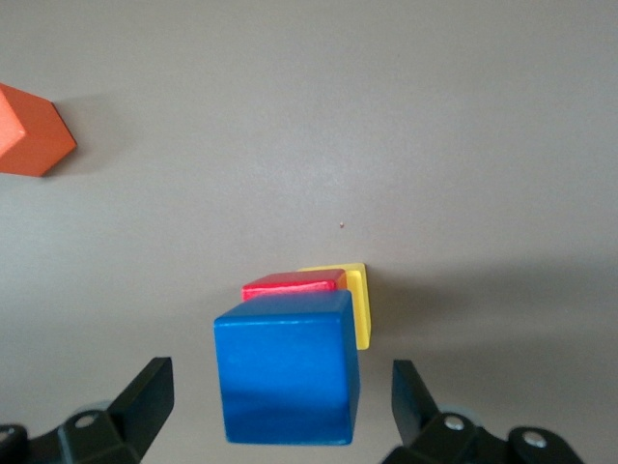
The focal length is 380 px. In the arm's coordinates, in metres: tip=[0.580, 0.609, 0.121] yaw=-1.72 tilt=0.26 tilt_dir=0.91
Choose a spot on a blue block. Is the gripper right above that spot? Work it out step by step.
Blue block: pixel (287, 365)
Spot straight below the gripper: (286, 369)
Offset right in the image ~ 0.008 m
Offset up in the image ~ 0.010 m
Image right, in the arm's axes = (cos(yaw), sin(yaw)) = (cos(-1.72), sin(-1.72)) = (-0.149, -0.989)
Image up, in the arm's axes = (-sin(yaw), cos(yaw)) = (0.989, -0.149)
Move = offset right * image right + offset up * image up = 0.008 * (-0.149, -0.989) + 0.010 * (0.989, -0.149) = (0.009, -0.009) m
New position = tip + move = (0.580, 0.609) + (0.009, -0.009) = (0.589, 0.600) m
Distance to move = sqrt(0.009**2 + (-0.009)**2) = 0.013 m
Lined up (within 0.02 m)? 0.013 < 0.02, so yes
